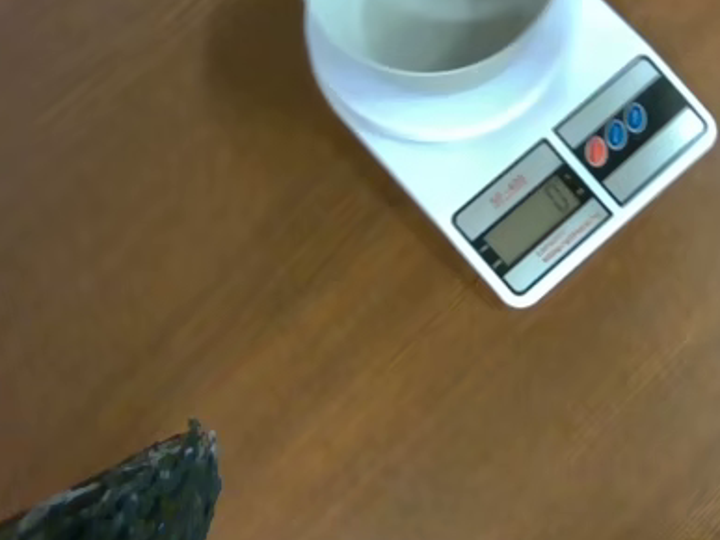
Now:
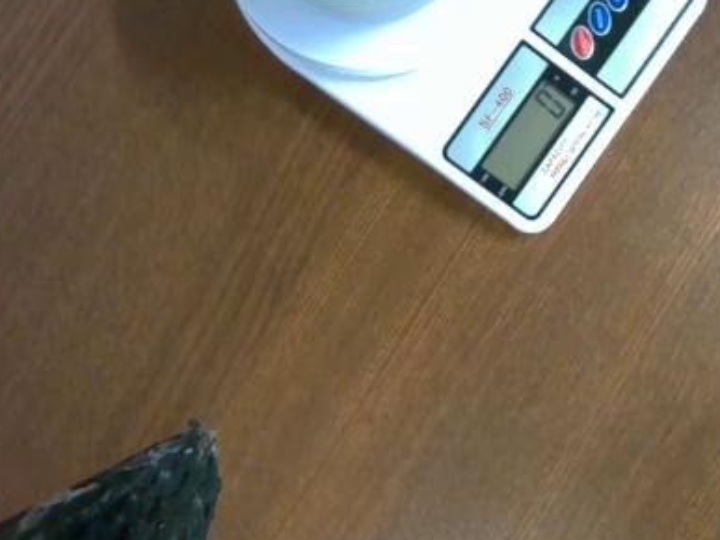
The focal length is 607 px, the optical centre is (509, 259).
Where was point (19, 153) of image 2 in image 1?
[91, 137]
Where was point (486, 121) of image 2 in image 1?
[496, 200]
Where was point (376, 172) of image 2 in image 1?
[391, 222]
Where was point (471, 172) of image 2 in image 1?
[473, 240]
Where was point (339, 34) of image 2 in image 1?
[388, 98]
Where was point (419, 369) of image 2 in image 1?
[384, 409]
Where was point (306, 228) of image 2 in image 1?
[317, 257]
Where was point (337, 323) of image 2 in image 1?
[321, 348]
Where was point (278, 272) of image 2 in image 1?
[281, 291]
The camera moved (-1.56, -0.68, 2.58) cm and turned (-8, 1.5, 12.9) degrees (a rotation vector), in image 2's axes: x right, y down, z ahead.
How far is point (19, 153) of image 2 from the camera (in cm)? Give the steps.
Match in image 1: (91, 137)
Lens distortion: too large to triangulate
Estimated depth: about 31.4 cm
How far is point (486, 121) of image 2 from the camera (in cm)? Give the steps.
Match in image 1: (496, 200)
Lens distortion: small
Corrected for the turn = (496, 200) rotated by (8, -1.5, -12.9) degrees = (457, 120)
Disparity in x = 457 - 486 = -29 px
Pixels from centre = 457 - 509 = -52 px
Depth = (focal length * move right - pixels from centre * move ahead) / disparity = (607 * (-1.56) - (-52) * 2.58) / (-29) = (-946.92 - (-134.16)) / (-29) = -812.76 / (-29) = 28.0 cm
